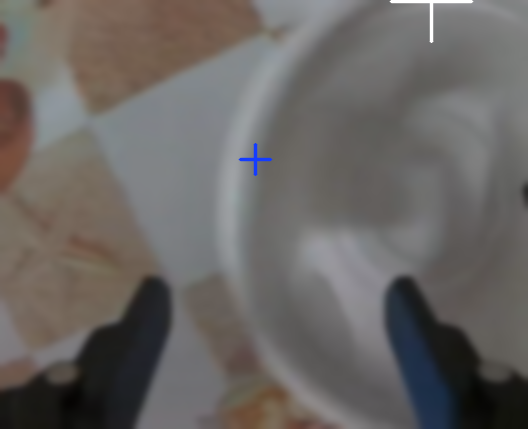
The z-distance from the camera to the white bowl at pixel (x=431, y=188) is 14.7cm.
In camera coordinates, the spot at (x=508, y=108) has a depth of 13.6cm.
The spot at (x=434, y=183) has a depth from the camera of 14.7cm.
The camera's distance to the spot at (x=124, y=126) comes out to 14.3cm.
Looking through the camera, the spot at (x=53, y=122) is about 14.2cm away.
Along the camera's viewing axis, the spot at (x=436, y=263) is 15.2cm out.
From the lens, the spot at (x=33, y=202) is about 14.5cm away.
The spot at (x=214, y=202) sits 14.7cm from the camera.
